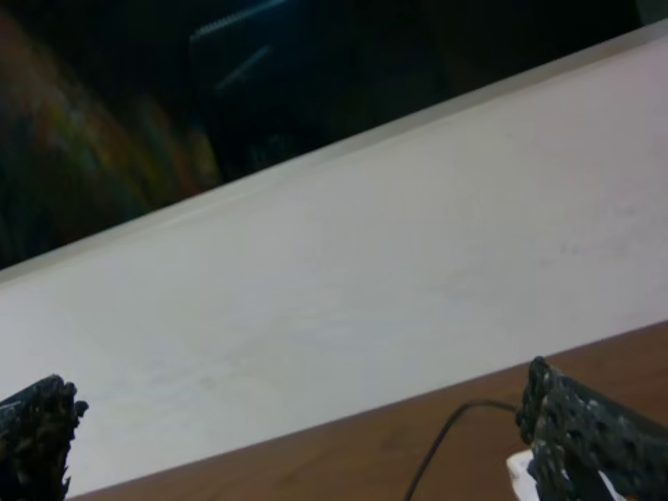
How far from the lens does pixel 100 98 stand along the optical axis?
0.660 metres

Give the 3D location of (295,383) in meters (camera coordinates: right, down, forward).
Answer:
(-0.056, 0.192, 0.649)

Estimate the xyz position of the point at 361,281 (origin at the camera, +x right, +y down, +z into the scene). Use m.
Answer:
(0.036, 0.043, 0.634)

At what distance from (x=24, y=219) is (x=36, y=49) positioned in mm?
267

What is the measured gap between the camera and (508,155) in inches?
24.42

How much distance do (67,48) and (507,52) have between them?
2.133 feet

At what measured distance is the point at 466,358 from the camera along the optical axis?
65.1cm

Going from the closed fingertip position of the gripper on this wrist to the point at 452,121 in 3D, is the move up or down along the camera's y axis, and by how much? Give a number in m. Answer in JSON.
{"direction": "up", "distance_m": 0.204}

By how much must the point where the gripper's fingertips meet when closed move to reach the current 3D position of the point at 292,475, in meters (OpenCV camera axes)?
(-0.041, 0.247, 0.468)

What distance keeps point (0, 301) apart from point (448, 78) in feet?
2.418

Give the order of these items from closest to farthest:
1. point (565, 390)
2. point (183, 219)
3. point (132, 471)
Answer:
1. point (565, 390)
2. point (183, 219)
3. point (132, 471)

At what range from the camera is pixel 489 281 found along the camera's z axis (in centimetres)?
63.9

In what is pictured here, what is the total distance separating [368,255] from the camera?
63.0cm

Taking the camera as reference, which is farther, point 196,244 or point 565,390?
point 196,244

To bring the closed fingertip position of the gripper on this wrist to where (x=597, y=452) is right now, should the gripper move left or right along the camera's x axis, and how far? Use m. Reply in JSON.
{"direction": "right", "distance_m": 0.053}

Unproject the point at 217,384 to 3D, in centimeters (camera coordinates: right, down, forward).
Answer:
(-17.1, 19.7, 64.8)

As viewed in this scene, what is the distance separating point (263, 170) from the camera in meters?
0.664

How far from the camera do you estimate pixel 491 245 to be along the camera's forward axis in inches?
24.94

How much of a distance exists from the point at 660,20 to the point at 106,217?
2.687ft

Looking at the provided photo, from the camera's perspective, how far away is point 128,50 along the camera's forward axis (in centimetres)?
65.3

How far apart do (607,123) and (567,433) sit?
25.55 inches

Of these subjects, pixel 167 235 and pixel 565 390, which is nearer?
pixel 565 390

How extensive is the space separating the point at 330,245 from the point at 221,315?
184 mm

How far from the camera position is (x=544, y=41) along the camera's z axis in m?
0.649

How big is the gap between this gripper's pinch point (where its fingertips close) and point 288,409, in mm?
596

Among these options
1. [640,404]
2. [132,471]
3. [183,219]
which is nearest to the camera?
[640,404]
